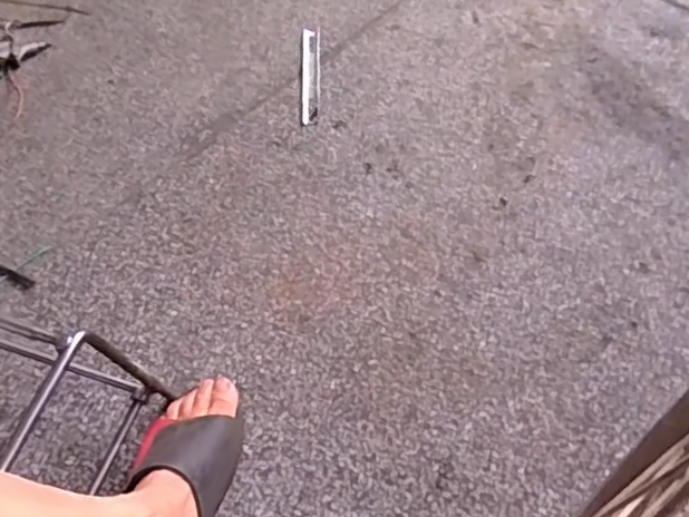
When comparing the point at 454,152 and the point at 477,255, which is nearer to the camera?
the point at 477,255

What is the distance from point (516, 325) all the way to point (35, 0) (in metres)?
0.877

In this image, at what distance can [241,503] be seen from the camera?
24.91 inches

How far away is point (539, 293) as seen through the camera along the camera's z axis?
0.718 metres

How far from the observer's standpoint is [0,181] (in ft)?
2.816

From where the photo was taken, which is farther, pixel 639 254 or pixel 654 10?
pixel 654 10

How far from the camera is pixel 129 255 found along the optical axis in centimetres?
78.2

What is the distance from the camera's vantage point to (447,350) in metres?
0.694

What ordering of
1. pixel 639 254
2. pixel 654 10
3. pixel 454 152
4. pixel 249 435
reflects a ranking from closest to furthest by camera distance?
pixel 249 435
pixel 639 254
pixel 454 152
pixel 654 10

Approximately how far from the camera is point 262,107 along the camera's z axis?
0.887m

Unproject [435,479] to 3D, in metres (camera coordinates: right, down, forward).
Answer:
(0.085, 0.206, 0.631)

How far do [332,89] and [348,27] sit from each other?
0.388ft

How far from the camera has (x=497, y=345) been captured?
2.272 ft

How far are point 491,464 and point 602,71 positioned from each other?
53.4 centimetres

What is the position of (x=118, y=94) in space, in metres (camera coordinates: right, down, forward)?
(-0.306, -0.223, 0.917)

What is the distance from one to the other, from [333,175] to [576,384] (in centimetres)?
36.5

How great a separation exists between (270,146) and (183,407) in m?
0.354

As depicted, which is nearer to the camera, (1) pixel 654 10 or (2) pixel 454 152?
(2) pixel 454 152

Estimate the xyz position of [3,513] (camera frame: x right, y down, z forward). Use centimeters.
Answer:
(-20.5, 15.3, 40.7)

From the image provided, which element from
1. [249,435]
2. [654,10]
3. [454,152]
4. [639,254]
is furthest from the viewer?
[654,10]

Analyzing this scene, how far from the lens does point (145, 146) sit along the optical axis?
2.852 ft

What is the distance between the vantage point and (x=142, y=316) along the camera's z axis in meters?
0.739

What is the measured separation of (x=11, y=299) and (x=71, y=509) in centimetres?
38.4
